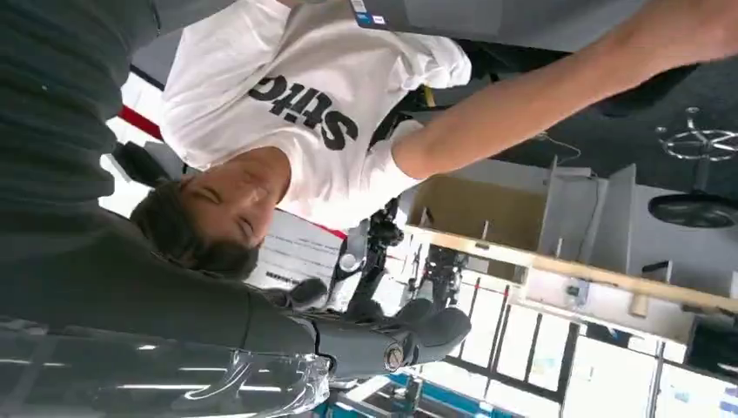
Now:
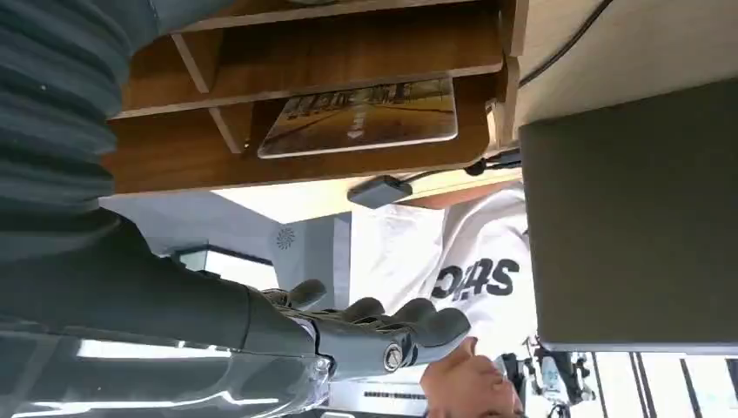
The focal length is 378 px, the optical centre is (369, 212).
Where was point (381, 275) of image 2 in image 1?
[199, 52]
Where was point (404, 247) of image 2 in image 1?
[229, 29]
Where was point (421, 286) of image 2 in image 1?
[238, 77]
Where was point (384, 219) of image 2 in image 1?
out of view
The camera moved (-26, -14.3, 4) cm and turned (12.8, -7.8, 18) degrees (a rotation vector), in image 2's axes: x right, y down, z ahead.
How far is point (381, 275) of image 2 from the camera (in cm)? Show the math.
In image 1: (199, 52)
Lens distortion: small
With the camera's turn undone = (199, 52) rotated by (-12.8, 7.8, -18) degrees = (240, 194)
Parallax in x = 240 - 381 = -141 px
Pixels from centre = 240 - 369 = -129 px
Depth = (focal length · move right - pixels from centre · move ahead) / parallax = (378 · (-26) - (-129) · 4) / (-141) = (-9828 - (-516)) / (-141) = -9312 / (-141) = 66.0 cm
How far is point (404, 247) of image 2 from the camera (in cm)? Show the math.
In image 1: (229, 29)
Lens distortion: small
With the camera's turn undone = (229, 29) rotated by (-12.8, 7.8, -18) degrees = (260, 167)
Parallax in x = 260 - 404 = -144 px
Pixels from centre = 260 - 369 = -109 px
Depth = (focal length · move right - pixels from centre · move ahead) / parallax = (378 · (-26) - (-109) · 4) / (-144) = (-9828 - (-436)) / (-144) = -9392 / (-144) = 65.2 cm
